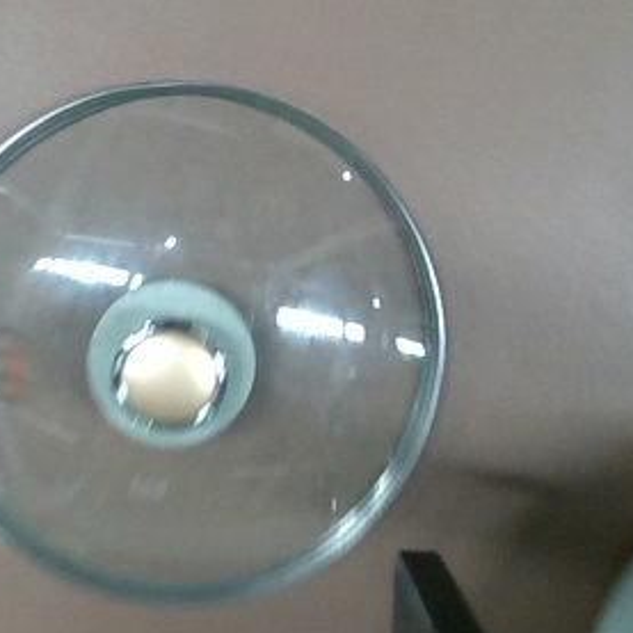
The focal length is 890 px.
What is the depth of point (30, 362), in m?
0.405
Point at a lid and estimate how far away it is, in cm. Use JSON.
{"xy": [177, 339], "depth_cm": 36.7}
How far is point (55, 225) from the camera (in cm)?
40.0
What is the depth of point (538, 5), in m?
0.390
